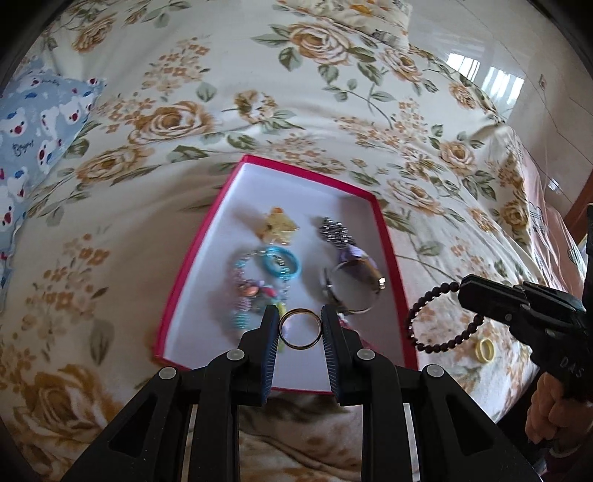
Distance of the spot at pixel (x=390, y=196) from the lens? Measure in millimetres.
402 mm

In this image, is the spot at pixel (x=441, y=148) over 900 mm away from the camera? (yes/no)
No

Quick one: depth of the spot at pixel (x=344, y=258)? Measure in millimetres.
260 mm

